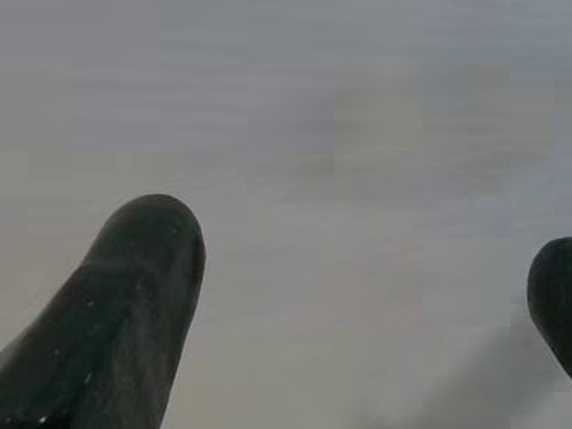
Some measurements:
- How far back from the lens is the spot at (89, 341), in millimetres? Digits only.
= 64
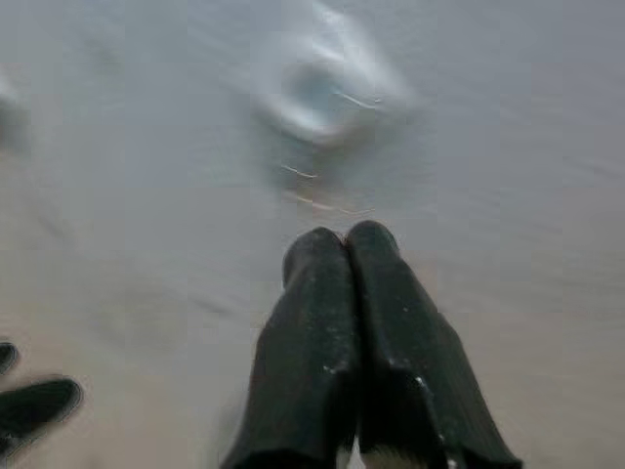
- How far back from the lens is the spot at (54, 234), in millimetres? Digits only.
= 258
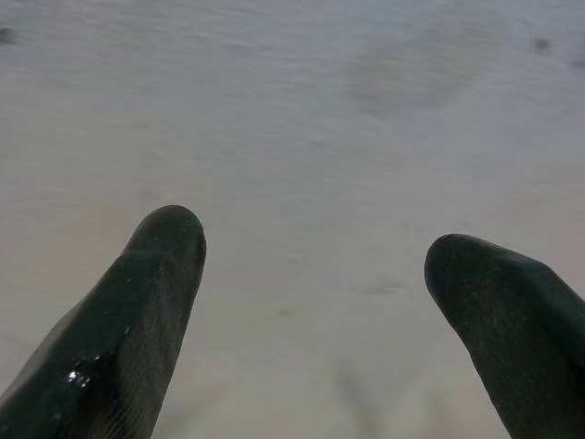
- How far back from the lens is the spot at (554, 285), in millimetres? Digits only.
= 69
